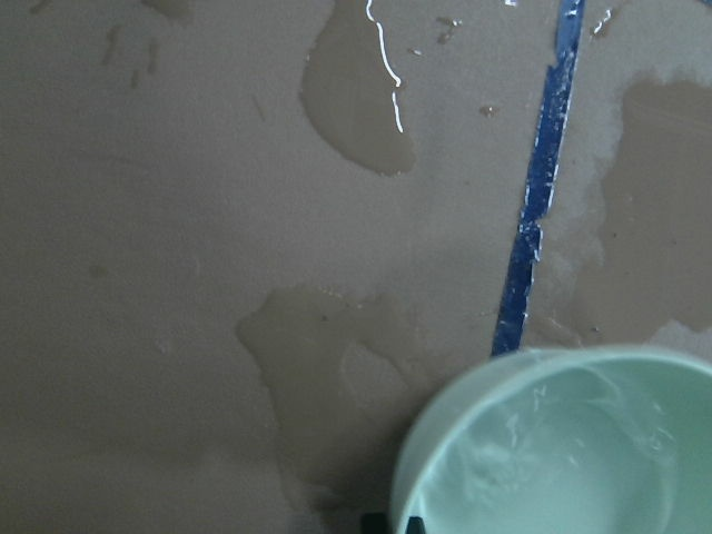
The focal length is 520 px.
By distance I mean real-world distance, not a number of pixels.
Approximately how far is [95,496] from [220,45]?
0.479 feet

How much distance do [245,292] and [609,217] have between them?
0.13 metres

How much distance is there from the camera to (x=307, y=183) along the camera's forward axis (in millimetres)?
169

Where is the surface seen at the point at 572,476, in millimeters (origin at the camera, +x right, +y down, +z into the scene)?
(75, 72, 179)

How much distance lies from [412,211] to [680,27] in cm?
12.7

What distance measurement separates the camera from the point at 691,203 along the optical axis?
0.19 meters

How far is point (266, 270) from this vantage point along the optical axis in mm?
167

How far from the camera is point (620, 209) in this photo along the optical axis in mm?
189

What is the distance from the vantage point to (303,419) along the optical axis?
170 millimetres

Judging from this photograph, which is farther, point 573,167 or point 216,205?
point 573,167

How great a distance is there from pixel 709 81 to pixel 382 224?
0.14m

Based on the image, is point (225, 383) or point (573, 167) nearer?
point (225, 383)

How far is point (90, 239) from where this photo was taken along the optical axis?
0.516 feet

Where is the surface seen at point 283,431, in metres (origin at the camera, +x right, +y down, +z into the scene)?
(-0.024, 0.053, 0.169)

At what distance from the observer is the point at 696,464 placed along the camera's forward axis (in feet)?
0.57

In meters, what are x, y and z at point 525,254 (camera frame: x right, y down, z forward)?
(0.059, -0.006, 0.182)

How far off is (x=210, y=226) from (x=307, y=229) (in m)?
0.03

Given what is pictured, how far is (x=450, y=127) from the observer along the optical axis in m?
0.18

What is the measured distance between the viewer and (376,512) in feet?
0.57

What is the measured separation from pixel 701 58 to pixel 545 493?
0.17m

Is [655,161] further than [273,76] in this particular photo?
Yes
